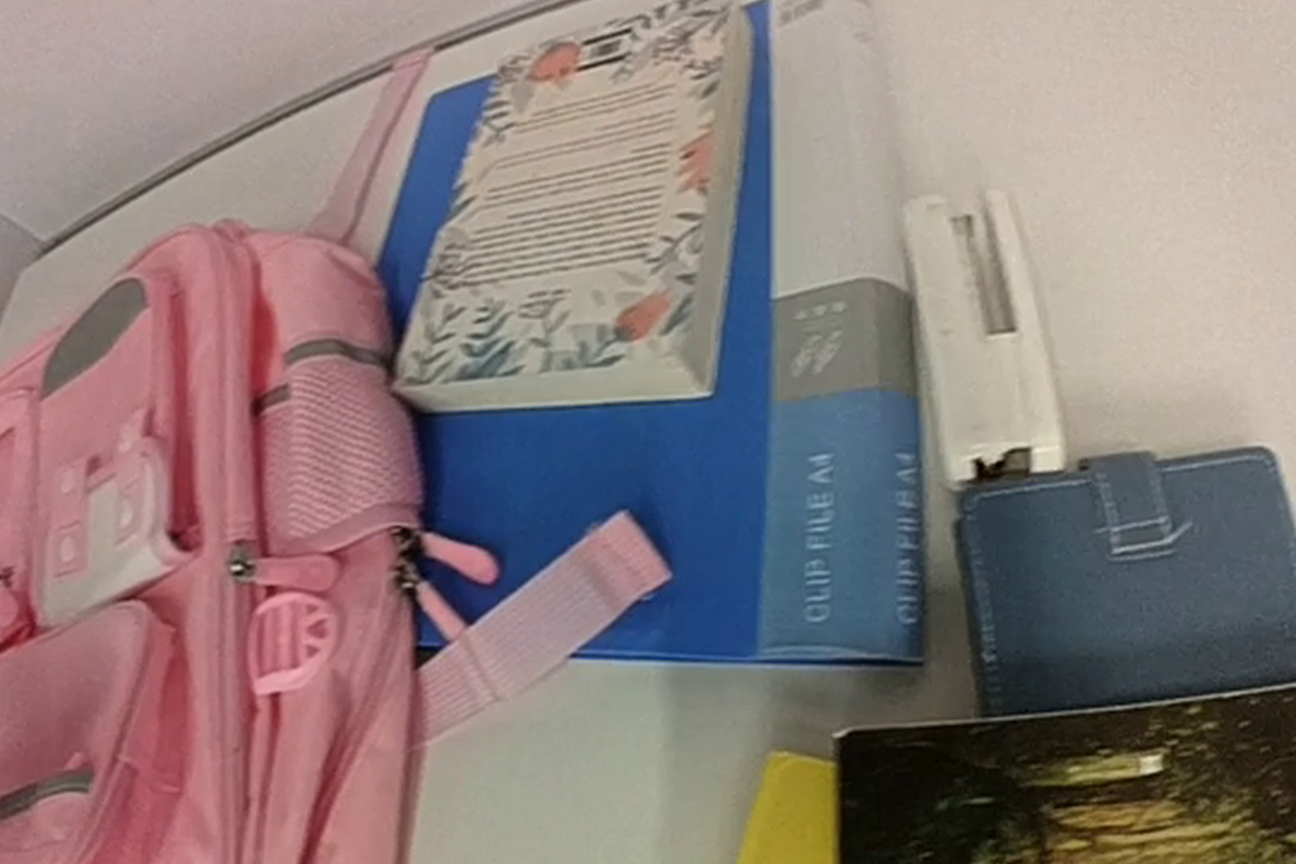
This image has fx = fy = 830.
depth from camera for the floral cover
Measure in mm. 309
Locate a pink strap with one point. x=541, y=613
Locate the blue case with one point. x=1141, y=574
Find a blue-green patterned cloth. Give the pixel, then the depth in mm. Blue-green patterned cloth not visible
